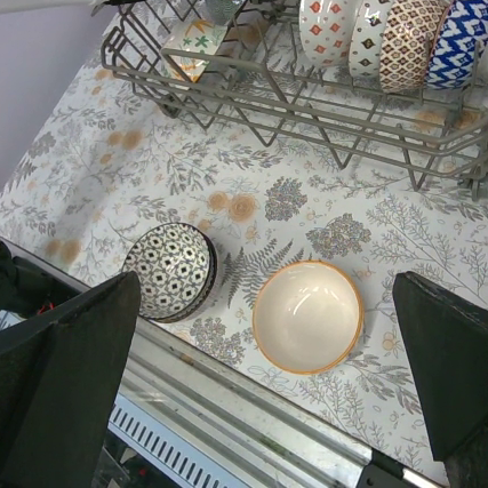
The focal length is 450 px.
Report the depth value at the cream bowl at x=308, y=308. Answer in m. 0.469 metres
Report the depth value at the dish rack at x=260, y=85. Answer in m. 0.661 metres
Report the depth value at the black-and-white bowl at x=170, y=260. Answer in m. 0.514 metres
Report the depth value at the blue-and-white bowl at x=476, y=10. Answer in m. 0.406 metres
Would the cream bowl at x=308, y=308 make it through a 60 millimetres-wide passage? no
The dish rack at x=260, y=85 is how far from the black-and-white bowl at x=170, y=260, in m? 0.303 metres
